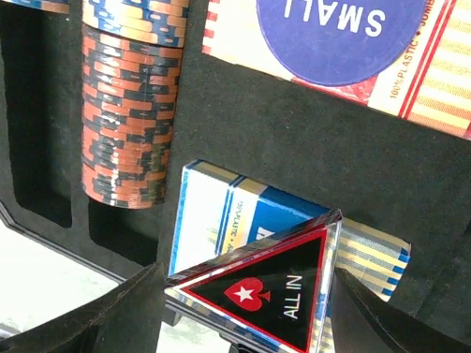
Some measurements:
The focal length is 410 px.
Would the gripper have to move left or right to meet the blue card deck located at (220, 219)? Use a full sentence. Answer: The blue card deck located at (220, 219) is positioned to the gripper's left.
In gripper-forward terms, how far away is the red deck located at (459, 66) from the tips? Give it in centimetres. Use a full sentence. Answer: Looking down the gripper's axis, the fingertips are behind the red deck located at (459, 66) by 2 cm.
how far left or right do the fingers have to go to be in line with the red deck located at (459, 66)
Give it in centimetres. Use a full sentence. Answer: The lateral shift required before the jaws line up with the red deck located at (459, 66) is 6 cm right.
What is the depth gap between the gripper fingertips and the blue card deck located at (220, 219), along the approach direction only? Give it in centimetres. Use a full sentence. Answer: The gripper's remaining advance to be level with the blue card deck located at (220, 219) is 2 cm.
